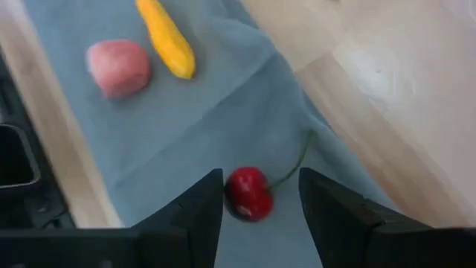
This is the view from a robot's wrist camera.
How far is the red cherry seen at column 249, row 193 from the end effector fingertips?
0.010 m.
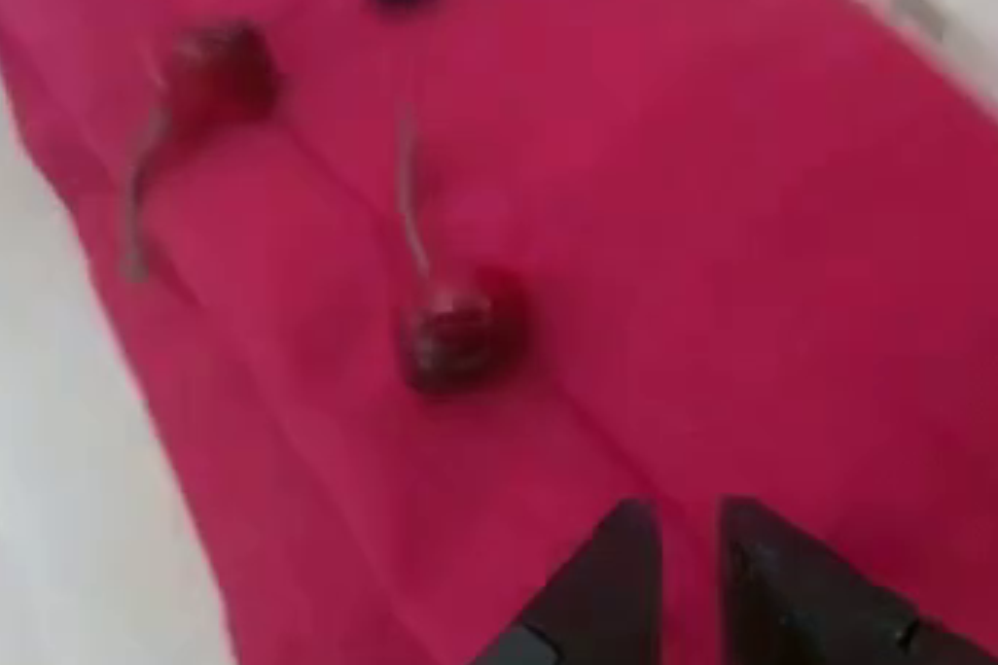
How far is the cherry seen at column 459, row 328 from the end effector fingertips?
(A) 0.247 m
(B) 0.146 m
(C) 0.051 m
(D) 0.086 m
C
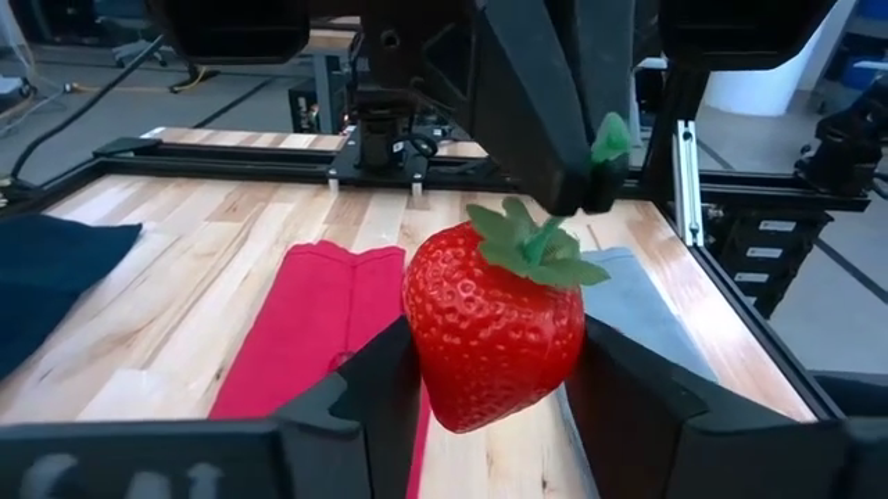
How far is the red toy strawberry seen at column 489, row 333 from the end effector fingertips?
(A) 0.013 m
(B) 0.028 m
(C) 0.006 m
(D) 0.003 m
B
